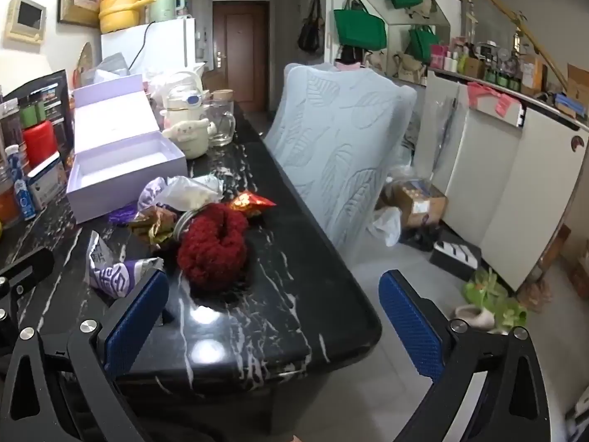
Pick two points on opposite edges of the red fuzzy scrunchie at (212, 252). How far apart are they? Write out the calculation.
Actual span: about 7.1 cm
Edge pixels: (181, 239), (247, 254)
Span in pixels = sqrt((247 - 181)^2 + (254 - 239)^2) = 68 px
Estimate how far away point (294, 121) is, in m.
0.686
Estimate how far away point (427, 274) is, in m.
1.149
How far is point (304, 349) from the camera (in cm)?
19.4
